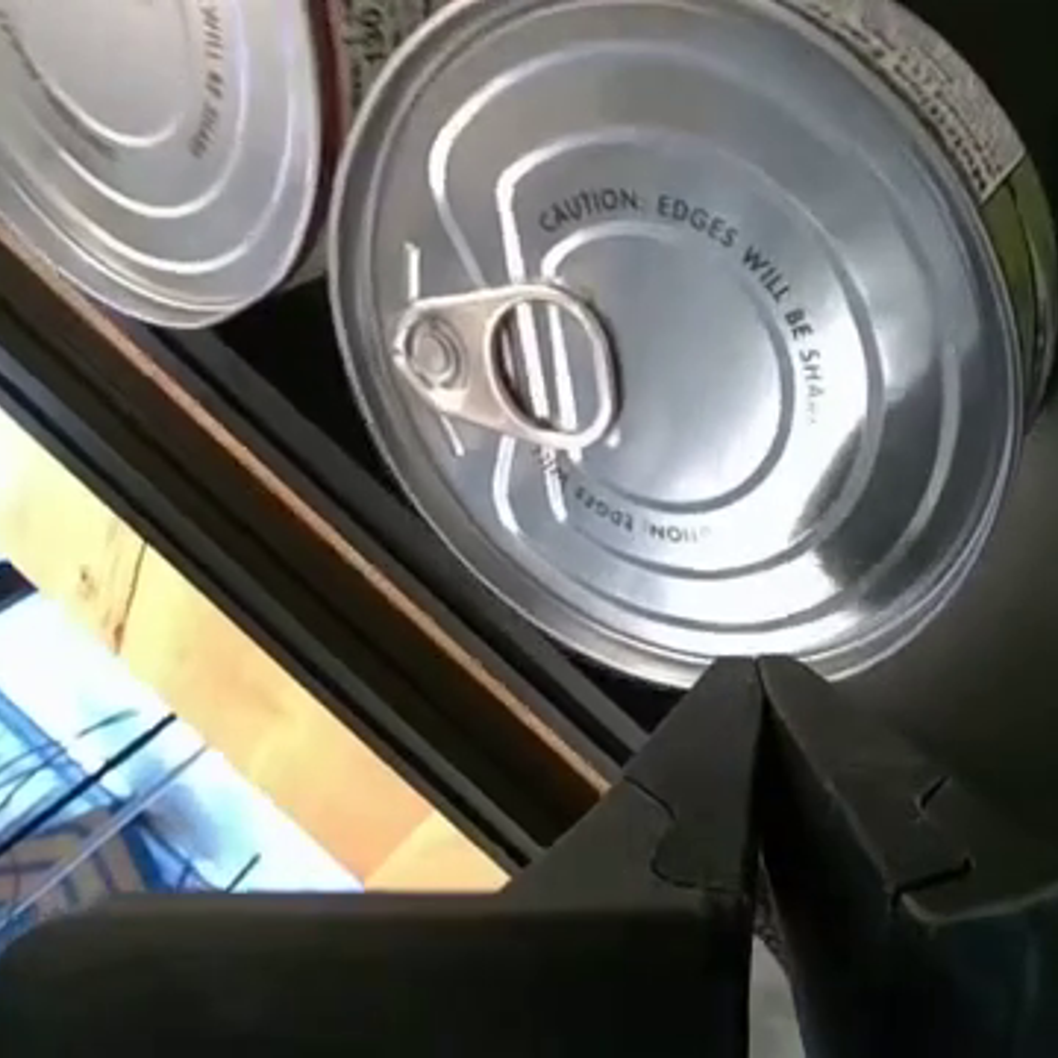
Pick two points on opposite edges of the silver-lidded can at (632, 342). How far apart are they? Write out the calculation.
Physical span ≈ 8.8 cm
Edge pixels: (339, 342), (1041, 342)
Span in the image = 1041 - 339 = 702 px
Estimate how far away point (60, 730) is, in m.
2.42
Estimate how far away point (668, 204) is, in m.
0.10
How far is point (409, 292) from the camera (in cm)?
11.7
